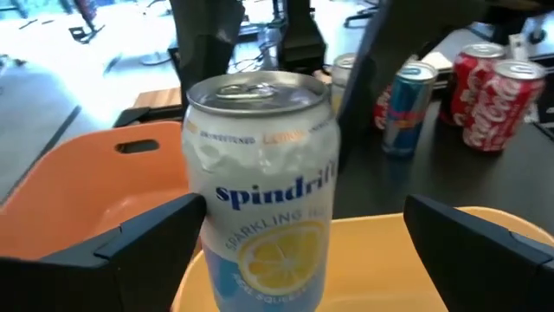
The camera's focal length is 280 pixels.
<question>I need to center on the red can at [514, 83]. Shift left or right?
a. right b. left</question>
<answer>a.</answer>
<question>How far ahead of the fingertips is the red can at [514, 83], measured along the gripper's pointing direction?
a. 0.265 meters b. 0.831 meters c. 0.470 meters d. 1.472 meters</question>
<answer>a.</answer>
<question>How much do I need to move up or down, in my own frame, to center the gripper on the red can at [514, 83]?
a. down by 0.025 meters b. up by 0.025 meters</question>
<answer>b.</answer>
